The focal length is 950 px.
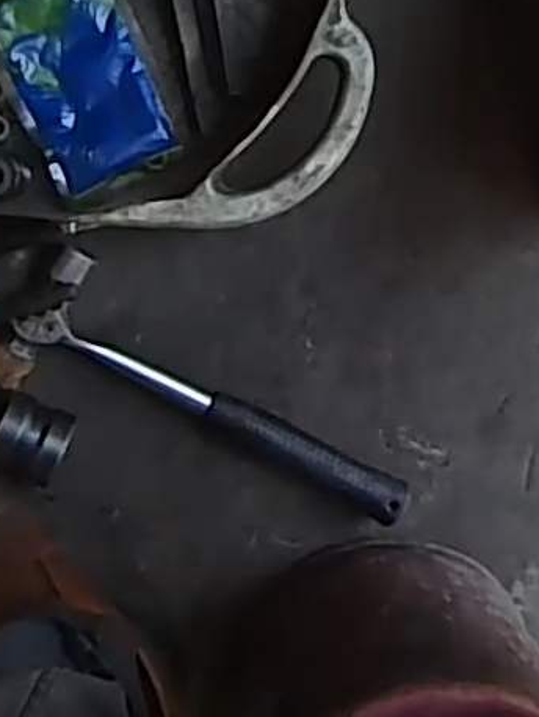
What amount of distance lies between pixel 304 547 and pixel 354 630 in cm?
10.1

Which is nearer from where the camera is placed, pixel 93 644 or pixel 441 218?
pixel 93 644

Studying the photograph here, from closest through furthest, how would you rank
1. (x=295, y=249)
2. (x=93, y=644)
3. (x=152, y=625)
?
(x=93, y=644) → (x=295, y=249) → (x=152, y=625)

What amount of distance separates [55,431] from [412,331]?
0.265 m

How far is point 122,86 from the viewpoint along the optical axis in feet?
1.998

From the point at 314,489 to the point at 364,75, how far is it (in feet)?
0.997

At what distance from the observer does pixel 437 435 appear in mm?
722

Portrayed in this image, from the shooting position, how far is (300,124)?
2.067 feet

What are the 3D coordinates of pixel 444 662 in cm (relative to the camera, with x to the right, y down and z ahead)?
(10.6, 18.4, 60.5)

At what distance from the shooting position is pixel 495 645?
62.3 cm

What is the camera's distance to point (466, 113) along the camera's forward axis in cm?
65.0

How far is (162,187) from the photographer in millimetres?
635

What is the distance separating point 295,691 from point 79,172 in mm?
358

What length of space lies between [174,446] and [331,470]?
0.375ft

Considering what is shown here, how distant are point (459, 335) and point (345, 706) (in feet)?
0.869

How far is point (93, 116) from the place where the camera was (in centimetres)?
61.0

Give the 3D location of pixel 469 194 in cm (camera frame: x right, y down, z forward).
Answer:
(14.2, -11.7, 67.0)

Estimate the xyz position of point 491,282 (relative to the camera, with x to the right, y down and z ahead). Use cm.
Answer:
(16.1, -5.6, 69.2)

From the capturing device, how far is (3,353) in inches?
25.08

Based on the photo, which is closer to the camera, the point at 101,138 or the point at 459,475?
the point at 101,138

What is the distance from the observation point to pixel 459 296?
2.274 ft

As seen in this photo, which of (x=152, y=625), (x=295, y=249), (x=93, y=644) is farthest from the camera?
(x=152, y=625)
